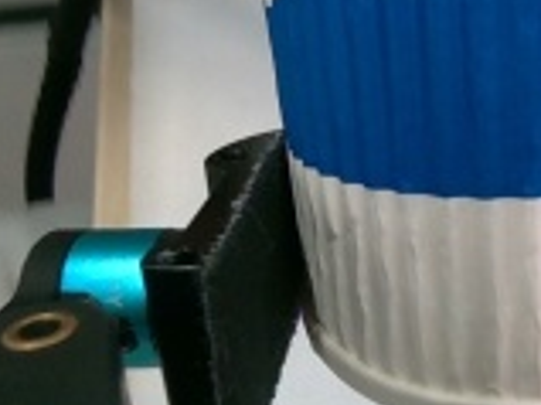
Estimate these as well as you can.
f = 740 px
point (165, 158) or the paper cup located at (512, 124) in front - the paper cup located at (512, 124)
depth at point (379, 355) - 0.089 m
distance between the paper cup located at (512, 124) and point (83, 382) - 0.046 m
lens-to-point (83, 355) distance - 0.070 m
measured depth of point (83, 382) - 0.067 m
distance camera to point (403, 137) - 0.077 m
point (86, 359) depth from viewpoint - 0.070 m
